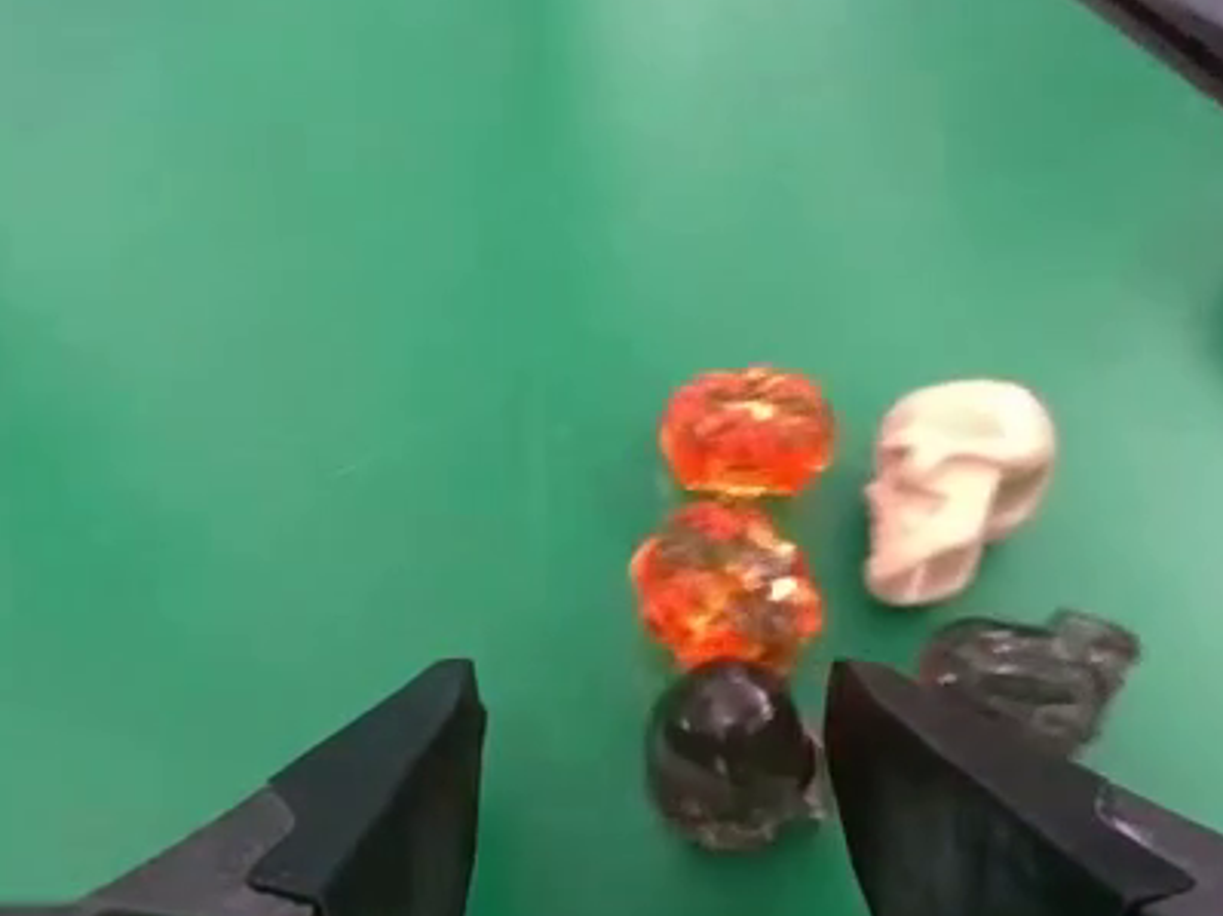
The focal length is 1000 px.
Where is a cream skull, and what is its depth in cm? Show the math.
Pixel: (957, 485)
Opposite edges: (960, 381), (960, 589)
Size in the image = 589 - 381 = 208 px
Actual size ≈ 2.7 cm
Distance from the camera = focal length × actual size / size in the image = 1000 × 2.7 / 208 = 13.0 cm
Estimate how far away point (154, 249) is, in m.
0.171
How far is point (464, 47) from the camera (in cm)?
20.3
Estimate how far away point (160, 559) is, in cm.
13.9
